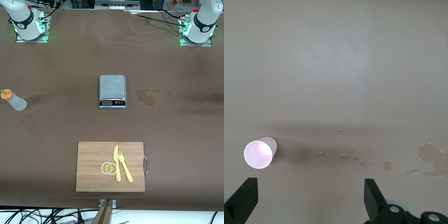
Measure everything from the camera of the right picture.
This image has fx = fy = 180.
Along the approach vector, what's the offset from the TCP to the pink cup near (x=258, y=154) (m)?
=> 0.357
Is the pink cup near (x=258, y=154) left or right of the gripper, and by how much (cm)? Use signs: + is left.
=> 18.1
